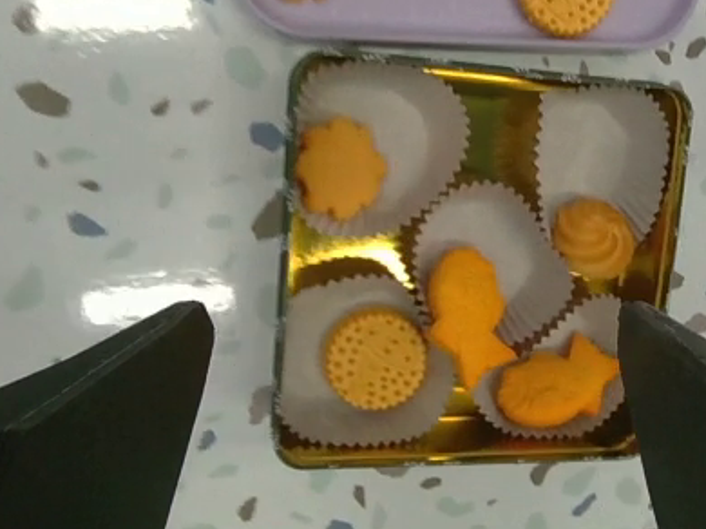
Keeping the gold tin seen at (668, 229) where it is, which way must the cookies be moved to reach it, right or left? right
To bring the gold tin seen at (668, 229) over to the cookies, does the robot need to move it down or up in the image? down
